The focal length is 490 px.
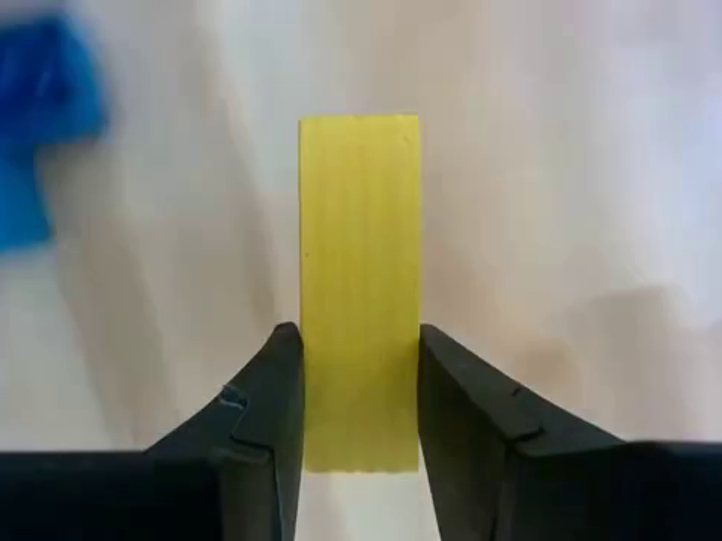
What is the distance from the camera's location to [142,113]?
0.473 feet

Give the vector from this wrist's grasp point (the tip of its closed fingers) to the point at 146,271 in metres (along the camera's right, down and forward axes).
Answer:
(-0.068, -0.018, 0.038)

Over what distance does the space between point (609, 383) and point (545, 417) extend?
122 mm

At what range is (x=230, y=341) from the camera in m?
0.15

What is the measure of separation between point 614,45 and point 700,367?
11.3 cm

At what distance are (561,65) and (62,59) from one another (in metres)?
0.15

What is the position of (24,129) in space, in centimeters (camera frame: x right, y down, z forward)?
(-9.0, -3.8, 12.3)

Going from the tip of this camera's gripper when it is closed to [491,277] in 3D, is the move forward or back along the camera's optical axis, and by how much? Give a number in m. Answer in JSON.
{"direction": "forward", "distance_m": 0.054}

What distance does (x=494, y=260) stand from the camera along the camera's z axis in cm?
16.4

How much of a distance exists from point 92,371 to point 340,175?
109mm

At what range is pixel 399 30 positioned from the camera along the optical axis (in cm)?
15.4

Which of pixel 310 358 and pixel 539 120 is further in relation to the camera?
pixel 539 120

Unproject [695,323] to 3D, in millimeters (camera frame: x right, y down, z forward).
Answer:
(114, 18, 176)

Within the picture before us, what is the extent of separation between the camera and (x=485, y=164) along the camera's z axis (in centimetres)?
16.1

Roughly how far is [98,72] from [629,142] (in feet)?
0.56

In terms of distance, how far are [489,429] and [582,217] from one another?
0.398 feet

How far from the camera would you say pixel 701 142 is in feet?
0.56

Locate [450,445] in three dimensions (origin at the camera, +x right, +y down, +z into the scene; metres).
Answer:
(0.014, 0.028, 0.079)

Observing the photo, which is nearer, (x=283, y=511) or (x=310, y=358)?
(x=283, y=511)

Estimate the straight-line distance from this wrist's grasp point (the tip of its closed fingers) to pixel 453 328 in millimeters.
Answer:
61

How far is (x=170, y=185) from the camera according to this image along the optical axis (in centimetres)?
14.7

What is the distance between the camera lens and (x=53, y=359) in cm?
14.5

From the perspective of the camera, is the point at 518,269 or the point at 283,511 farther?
the point at 518,269

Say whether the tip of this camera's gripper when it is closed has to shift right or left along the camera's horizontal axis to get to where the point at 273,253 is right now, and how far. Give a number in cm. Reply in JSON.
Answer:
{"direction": "left", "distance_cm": 2.9}

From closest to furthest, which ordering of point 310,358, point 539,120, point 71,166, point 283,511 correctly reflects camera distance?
point 283,511, point 310,358, point 71,166, point 539,120

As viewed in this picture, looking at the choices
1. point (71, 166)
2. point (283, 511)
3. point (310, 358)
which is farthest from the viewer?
point (71, 166)

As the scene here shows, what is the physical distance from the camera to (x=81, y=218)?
5.66 inches
